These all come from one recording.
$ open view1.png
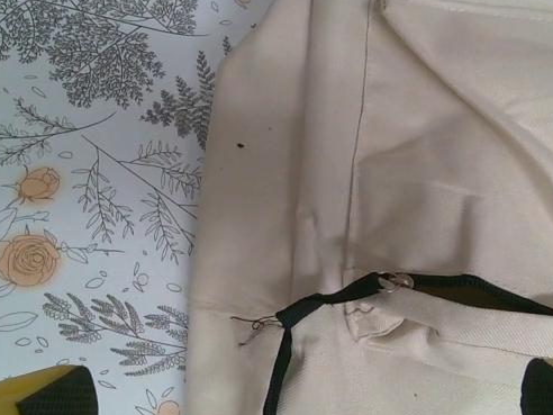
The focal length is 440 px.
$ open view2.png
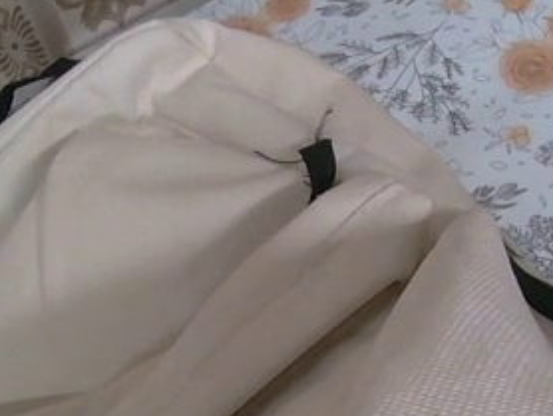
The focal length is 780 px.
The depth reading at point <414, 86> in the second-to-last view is 21.5 cm.
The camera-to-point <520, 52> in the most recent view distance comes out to 47.2 cm.
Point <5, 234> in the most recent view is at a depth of 36.3 cm.
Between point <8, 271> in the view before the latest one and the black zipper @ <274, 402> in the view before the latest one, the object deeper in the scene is point <8, 271> in the view before the latest one.
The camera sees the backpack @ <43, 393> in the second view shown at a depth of 34.1 cm.
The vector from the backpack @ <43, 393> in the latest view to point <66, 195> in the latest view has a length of 9.1 cm.
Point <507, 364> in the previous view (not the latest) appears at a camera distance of 17.2 cm.
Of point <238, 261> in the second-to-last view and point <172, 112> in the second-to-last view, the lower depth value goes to point <238, 261> in the second-to-last view.
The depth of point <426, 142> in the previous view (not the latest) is 20.9 cm.
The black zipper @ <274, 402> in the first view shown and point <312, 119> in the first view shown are 13.2 cm apart.
